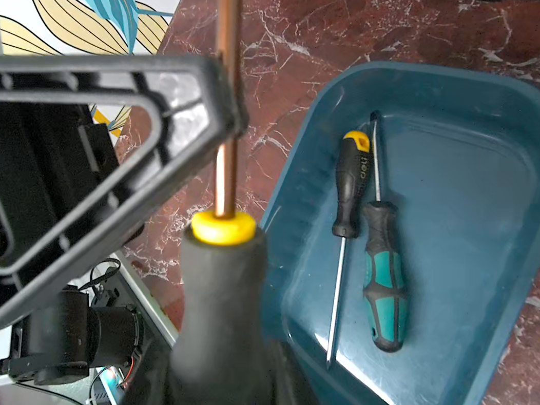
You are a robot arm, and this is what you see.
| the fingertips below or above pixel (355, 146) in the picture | Below. |
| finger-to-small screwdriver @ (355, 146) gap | 235 mm. |
